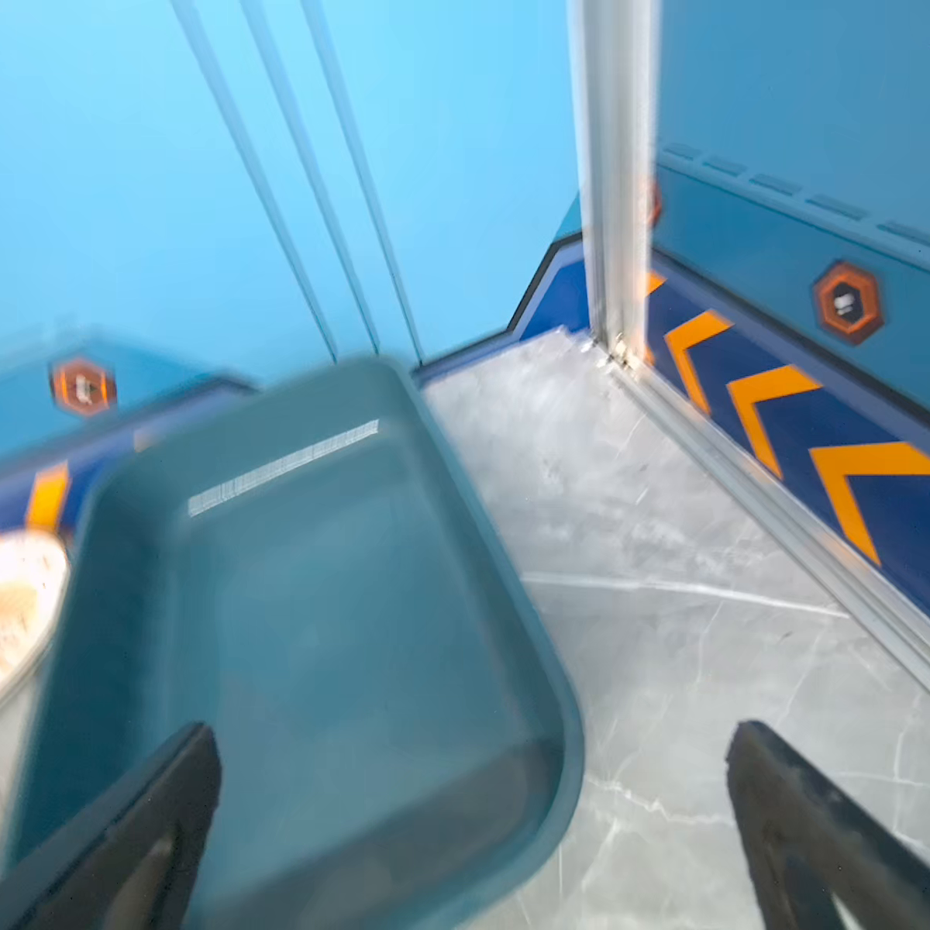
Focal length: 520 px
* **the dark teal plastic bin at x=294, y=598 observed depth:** 360 mm
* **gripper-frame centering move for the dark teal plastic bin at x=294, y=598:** 118 mm to the left; 160 mm down
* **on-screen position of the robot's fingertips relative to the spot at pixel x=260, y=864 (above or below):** above
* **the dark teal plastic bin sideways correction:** 118 mm to the left
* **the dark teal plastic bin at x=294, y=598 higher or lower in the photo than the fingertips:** higher
